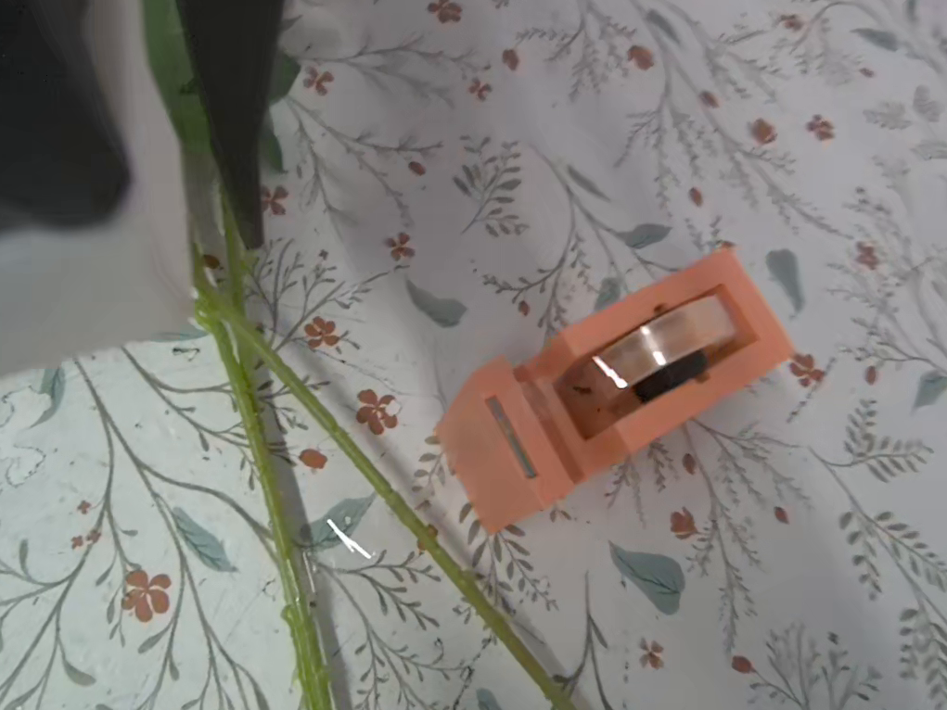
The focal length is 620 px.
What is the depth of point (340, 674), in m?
0.210
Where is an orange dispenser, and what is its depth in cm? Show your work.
Position in the image: (642, 380)
Opposite edges: (573, 325), (644, 446)
Size in the image = √((644 - 573)² + (446 - 325)²) = 140 px
Actual size ≈ 4.3 cm
Depth = focal length · actual size / size in the image = 620 · 4.3 / 140 = 19.0 cm
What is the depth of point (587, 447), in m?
0.212
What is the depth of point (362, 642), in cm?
21.4
